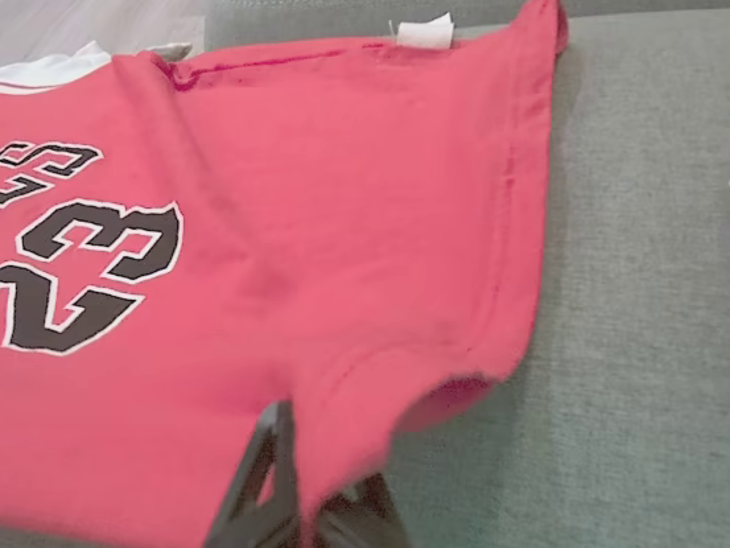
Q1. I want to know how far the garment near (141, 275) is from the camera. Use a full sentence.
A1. The distance from the camera to the garment near (141, 275) is 24.2 cm.

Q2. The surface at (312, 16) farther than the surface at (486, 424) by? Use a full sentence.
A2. The surface at (312, 16) is more remote from the camera than the surface at (486, 424) by 32.0 cm.

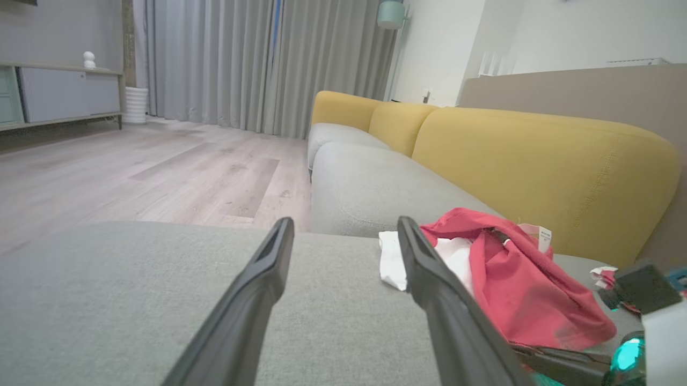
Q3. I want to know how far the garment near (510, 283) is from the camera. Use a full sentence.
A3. The distance from the camera to the garment near (510, 283) is 28.8 cm.

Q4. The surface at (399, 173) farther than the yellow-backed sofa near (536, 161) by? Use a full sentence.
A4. The surface at (399, 173) is more remote from the camera than the yellow-backed sofa near (536, 161) by 19.0 cm.

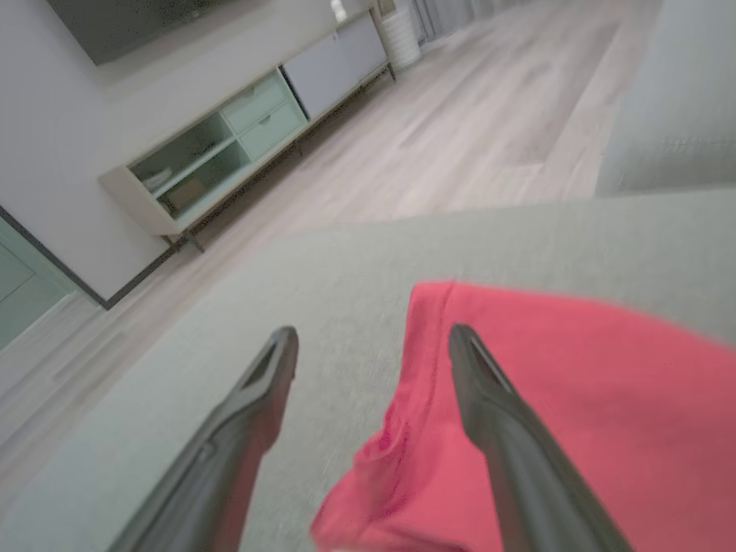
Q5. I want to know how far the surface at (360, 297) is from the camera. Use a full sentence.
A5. The distance from the camera to the surface at (360, 297) is 30.2 cm.

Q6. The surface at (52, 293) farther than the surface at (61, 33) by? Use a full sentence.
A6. The surface at (52, 293) is more remote from the camera than the surface at (61, 33) by 62.6 cm.

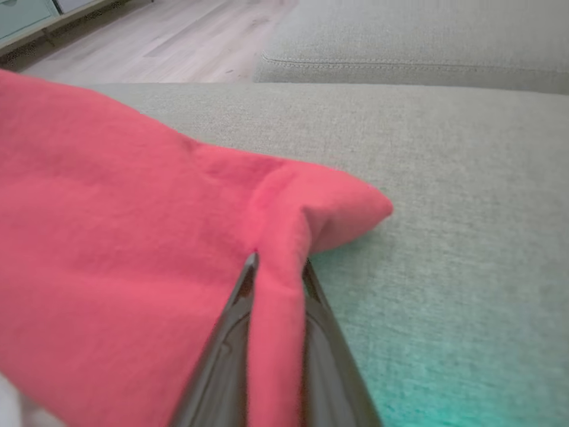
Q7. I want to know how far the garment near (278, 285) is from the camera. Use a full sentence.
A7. The distance from the camera to the garment near (278, 285) is 7.4 cm.

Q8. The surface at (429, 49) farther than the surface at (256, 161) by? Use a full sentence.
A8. The surface at (429, 49) is more remote from the camera than the surface at (256, 161) by 23.6 cm.

